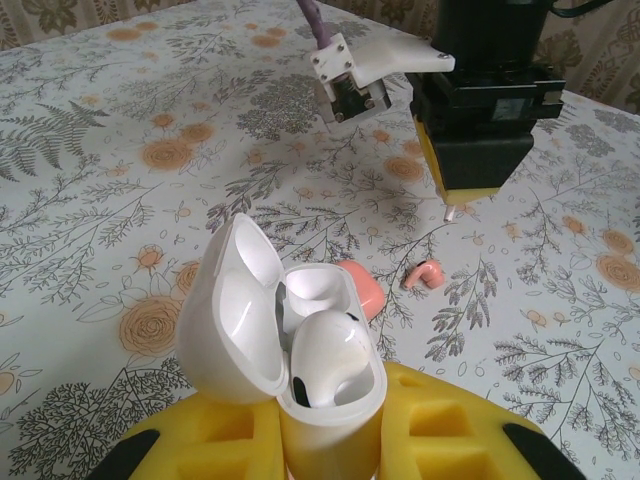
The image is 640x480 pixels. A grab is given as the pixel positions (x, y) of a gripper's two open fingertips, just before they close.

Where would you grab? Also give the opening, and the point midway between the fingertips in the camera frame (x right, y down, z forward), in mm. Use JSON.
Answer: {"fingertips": [[416, 258], [430, 298]], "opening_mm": 36, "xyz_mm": [73, 27, 284]}

